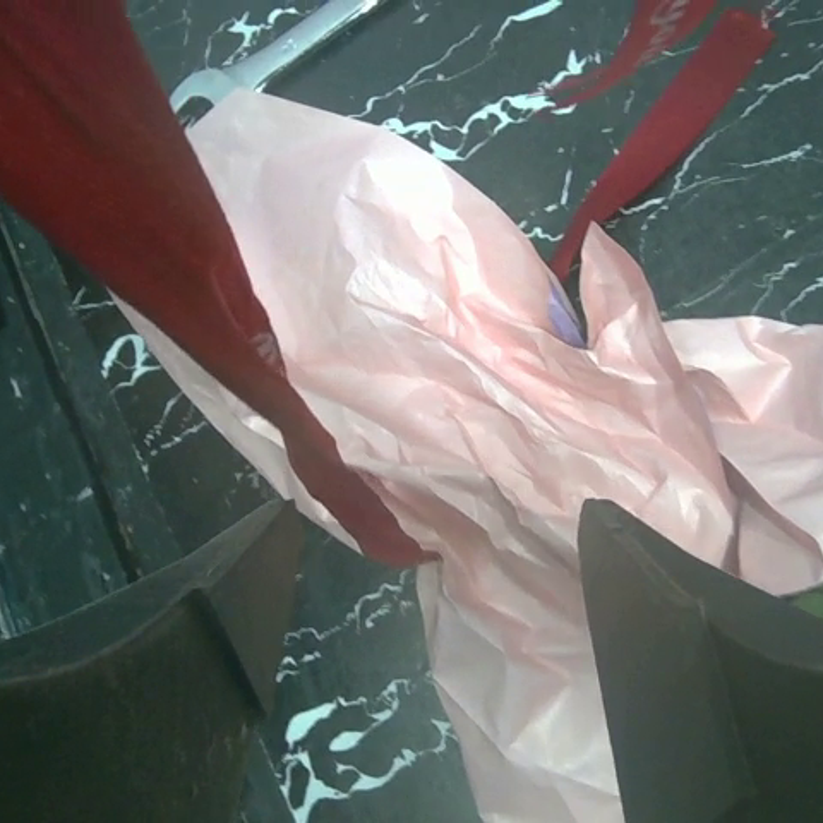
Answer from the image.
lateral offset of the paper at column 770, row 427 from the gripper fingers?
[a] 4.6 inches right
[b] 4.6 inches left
[a]
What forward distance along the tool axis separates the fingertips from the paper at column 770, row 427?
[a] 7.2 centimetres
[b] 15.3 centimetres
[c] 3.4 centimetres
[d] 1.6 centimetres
[a]
